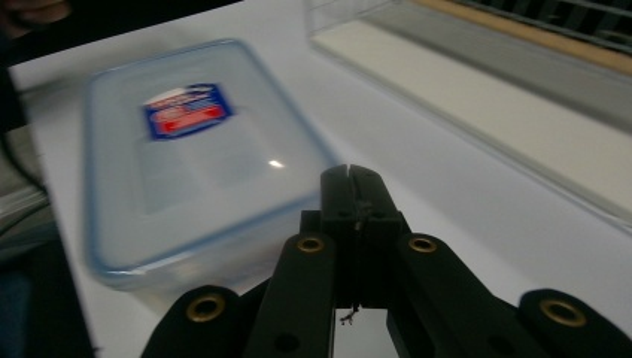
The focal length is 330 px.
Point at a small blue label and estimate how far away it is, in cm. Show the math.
Position in the image: (190, 108)
Edge pixels: (148, 122), (223, 97)
Apparent size = sqrt((223 - 148)^2 + (122 - 97)^2) = 79 px
Physical size: about 5.0 cm
Depth = focal length * physical size / apparent size = 330 * 5.0 / 79 = 20.9 cm
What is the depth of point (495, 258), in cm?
20.1
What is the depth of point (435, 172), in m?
0.252
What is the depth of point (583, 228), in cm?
21.3
